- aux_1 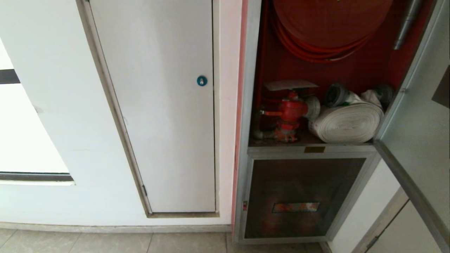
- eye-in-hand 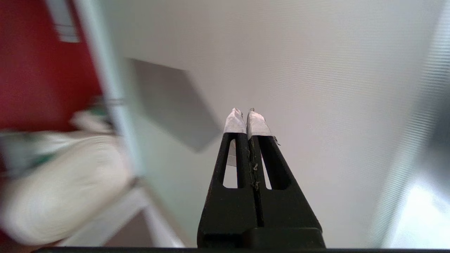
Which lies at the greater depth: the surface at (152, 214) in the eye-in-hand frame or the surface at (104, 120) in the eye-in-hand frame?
surface at (152, 214) in the eye-in-hand frame
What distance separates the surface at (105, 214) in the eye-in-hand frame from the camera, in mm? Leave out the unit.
572
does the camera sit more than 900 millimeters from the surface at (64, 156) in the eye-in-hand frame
no
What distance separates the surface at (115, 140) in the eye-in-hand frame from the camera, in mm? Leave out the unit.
599
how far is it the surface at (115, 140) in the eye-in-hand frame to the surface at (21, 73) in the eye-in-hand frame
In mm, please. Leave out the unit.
244
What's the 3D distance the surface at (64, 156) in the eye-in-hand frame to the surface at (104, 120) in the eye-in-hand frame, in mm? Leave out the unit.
137
